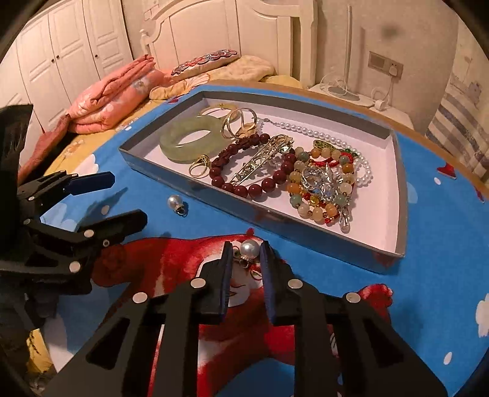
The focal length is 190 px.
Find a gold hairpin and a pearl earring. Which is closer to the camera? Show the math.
Gold hairpin: at (260, 162), depth ≈ 17.0 cm
Pearl earring: at (248, 248), depth ≈ 12.1 cm
Compare the depths: 12.1 < 17.0
Closer to the camera: pearl earring
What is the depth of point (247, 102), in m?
0.250
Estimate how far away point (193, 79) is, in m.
0.726
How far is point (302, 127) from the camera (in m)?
0.210
